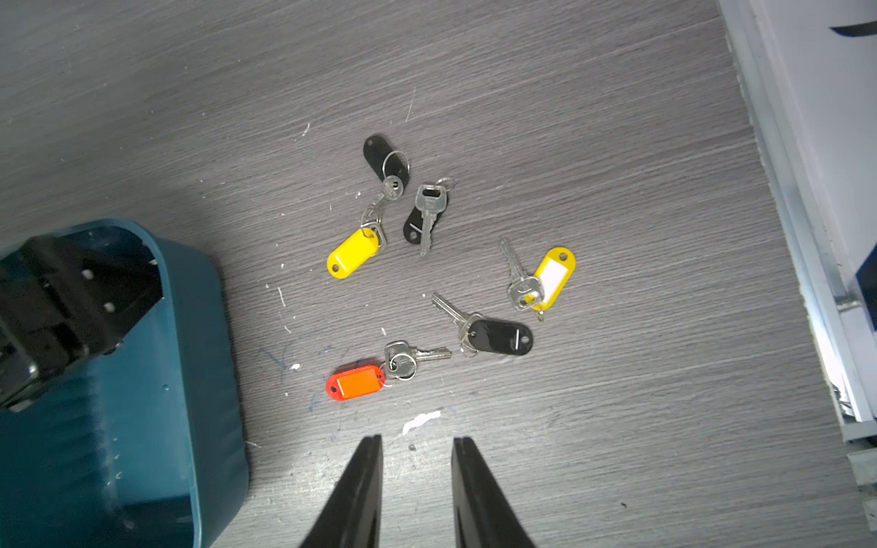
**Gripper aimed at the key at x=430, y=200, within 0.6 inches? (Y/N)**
N

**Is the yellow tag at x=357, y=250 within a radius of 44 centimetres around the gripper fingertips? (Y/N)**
Y

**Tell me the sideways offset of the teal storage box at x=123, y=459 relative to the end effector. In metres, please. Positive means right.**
-0.270

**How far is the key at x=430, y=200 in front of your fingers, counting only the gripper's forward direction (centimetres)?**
18.4

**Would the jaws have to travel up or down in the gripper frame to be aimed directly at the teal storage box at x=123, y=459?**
down

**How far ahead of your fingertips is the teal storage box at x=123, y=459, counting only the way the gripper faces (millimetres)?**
110

